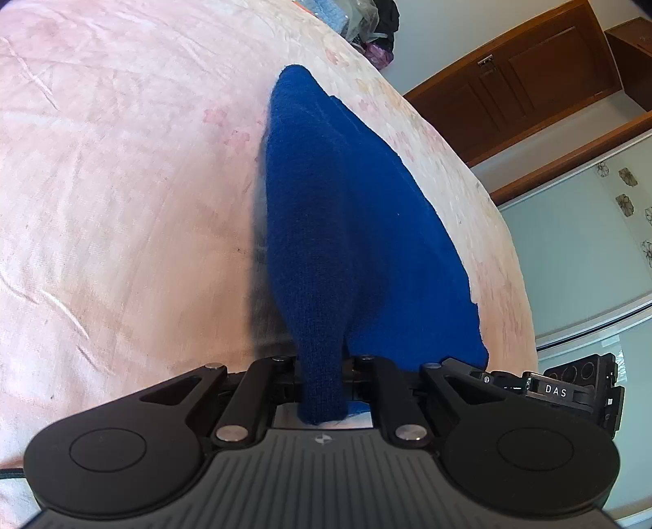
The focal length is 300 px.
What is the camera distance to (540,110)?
1594 millimetres

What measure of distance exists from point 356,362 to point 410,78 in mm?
2189

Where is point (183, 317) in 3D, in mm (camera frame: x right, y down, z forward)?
(-66, 18, 138)

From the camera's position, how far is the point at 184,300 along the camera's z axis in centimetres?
14.0

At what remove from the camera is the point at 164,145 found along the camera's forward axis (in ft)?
0.49

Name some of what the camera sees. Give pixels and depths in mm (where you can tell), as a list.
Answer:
- blue knit sweater (346, 227)
- pink floral bedspread (122, 183): 128 mm

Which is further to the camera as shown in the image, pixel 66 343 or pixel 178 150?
pixel 178 150

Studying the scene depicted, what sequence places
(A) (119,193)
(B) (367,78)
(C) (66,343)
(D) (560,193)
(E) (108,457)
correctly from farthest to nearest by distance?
(D) (560,193), (B) (367,78), (A) (119,193), (C) (66,343), (E) (108,457)

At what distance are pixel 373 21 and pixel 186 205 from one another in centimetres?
172.2

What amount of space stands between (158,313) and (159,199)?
0.195 feet

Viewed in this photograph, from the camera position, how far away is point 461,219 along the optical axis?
1.620 ft

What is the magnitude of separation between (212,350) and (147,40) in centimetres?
22.5

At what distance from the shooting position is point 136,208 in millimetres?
132

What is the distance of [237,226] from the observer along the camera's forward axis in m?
0.17

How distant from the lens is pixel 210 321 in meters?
0.15

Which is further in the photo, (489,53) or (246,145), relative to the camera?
(489,53)

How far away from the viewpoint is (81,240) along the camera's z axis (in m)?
0.11

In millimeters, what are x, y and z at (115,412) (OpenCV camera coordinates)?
(-52, 34, 61)
